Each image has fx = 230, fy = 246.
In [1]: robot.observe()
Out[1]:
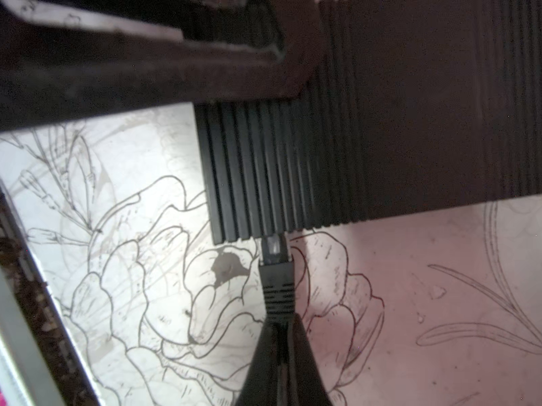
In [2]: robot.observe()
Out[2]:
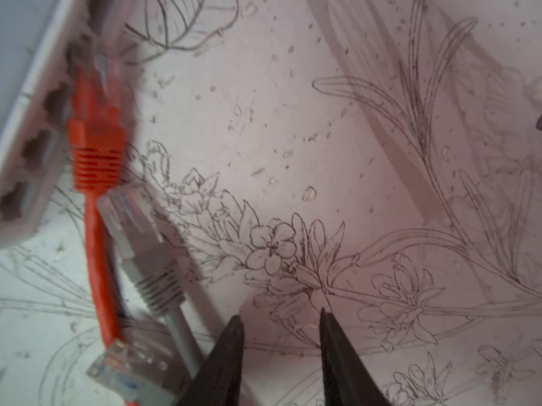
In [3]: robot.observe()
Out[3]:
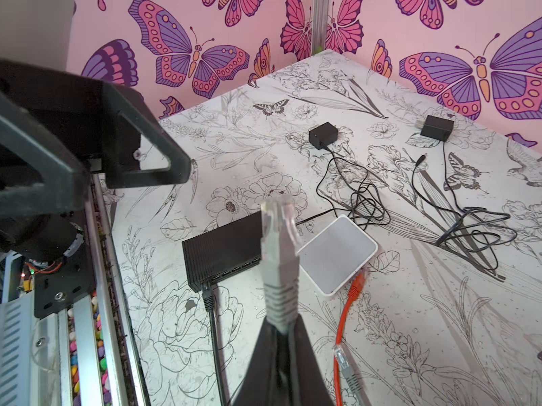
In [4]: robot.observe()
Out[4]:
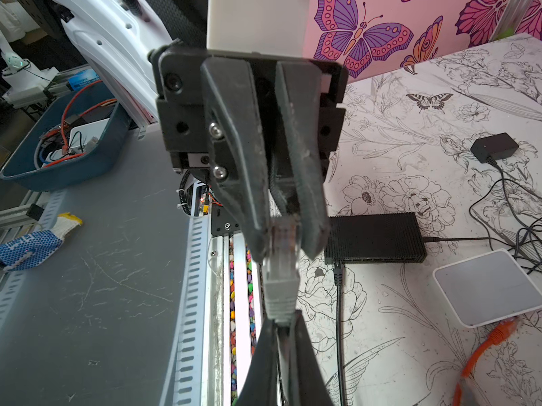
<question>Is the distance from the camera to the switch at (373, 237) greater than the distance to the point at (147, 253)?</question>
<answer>No</answer>
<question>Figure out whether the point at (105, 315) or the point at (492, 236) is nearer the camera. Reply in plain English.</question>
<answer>Checking the point at (492, 236) against the point at (105, 315), the one with less depth is the point at (492, 236).</answer>
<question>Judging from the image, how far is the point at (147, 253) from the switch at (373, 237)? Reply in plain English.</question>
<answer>The 3D distance between the point at (147, 253) and the switch at (373, 237) comes to 39.8 centimetres.</answer>
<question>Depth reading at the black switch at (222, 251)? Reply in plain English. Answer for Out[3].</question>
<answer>The black switch at (222, 251) sits 32.7 centimetres from the camera.</answer>
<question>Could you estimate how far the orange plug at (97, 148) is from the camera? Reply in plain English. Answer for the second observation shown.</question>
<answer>Seen from the camera, the orange plug at (97, 148) lies at a depth of 7.5 centimetres.</answer>
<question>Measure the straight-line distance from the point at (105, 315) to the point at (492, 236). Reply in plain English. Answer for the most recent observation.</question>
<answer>The actual distance between the point at (105, 315) and the point at (492, 236) is close to 61.5 centimetres.</answer>
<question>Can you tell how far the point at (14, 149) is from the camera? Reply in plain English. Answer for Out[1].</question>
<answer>The z-distance from the camera to the point at (14, 149) is 9.7 centimetres.</answer>
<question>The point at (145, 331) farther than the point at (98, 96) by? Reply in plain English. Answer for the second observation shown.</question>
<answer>The point at (145, 331) is more remote from the camera than the point at (98, 96) by 2.2 centimetres.</answer>
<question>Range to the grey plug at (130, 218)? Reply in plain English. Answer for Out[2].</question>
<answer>The z-distance from the camera to the grey plug at (130, 218) is 8.1 centimetres.</answer>
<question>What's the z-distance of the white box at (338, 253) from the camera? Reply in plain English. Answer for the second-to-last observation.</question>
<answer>The range from the camera to the white box at (338, 253) is 31.1 centimetres.</answer>
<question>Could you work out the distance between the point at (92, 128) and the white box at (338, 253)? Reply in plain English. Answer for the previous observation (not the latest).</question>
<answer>The distance separating the point at (92, 128) and the white box at (338, 253) is roughly 28.4 centimetres.</answer>
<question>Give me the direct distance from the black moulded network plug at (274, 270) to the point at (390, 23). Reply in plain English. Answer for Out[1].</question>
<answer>From the black moulded network plug at (274, 270) to the point at (390, 23) it is 8.3 centimetres.</answer>
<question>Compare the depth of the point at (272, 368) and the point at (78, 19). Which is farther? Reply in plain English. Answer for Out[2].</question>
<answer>Measured from the camera, the farther of the point at (272, 368) and the point at (78, 19) is the point at (272, 368).</answer>
